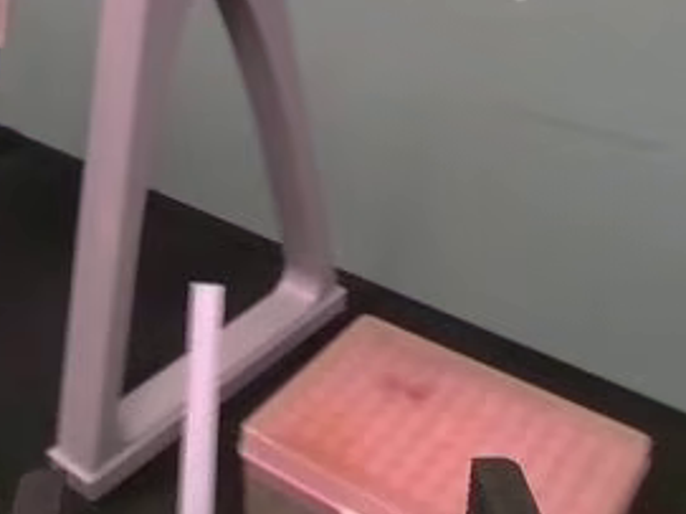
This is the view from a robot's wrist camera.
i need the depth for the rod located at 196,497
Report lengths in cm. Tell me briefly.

Roughly 22.4 centimeters.

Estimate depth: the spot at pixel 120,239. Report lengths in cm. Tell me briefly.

Around 34.5 centimeters.

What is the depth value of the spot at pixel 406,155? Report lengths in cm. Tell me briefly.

Estimated at 80.7 centimeters.

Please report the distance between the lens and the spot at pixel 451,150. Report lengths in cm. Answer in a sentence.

The depth is 78.2 centimeters.

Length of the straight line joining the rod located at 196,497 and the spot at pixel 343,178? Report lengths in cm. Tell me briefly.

Straight line: 64.2 centimeters.

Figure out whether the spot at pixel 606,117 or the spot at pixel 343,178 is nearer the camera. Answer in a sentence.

Pretty sure it's the spot at pixel 606,117.

